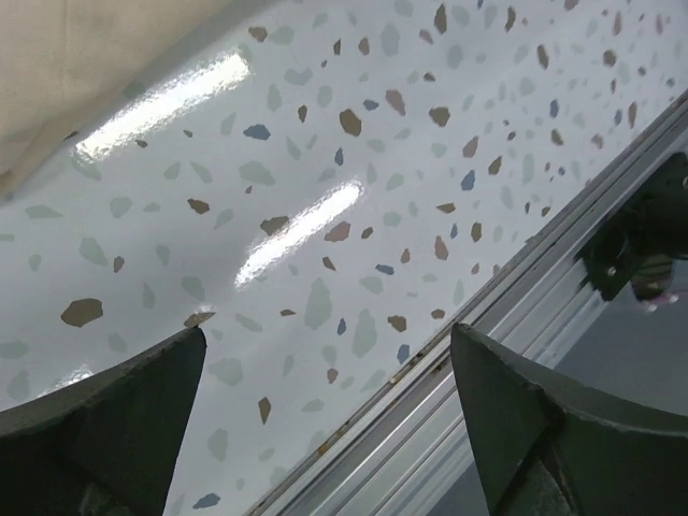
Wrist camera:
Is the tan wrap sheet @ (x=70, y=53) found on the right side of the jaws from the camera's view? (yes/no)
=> No
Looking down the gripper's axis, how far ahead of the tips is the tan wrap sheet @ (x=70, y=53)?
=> 10.3 centimeters
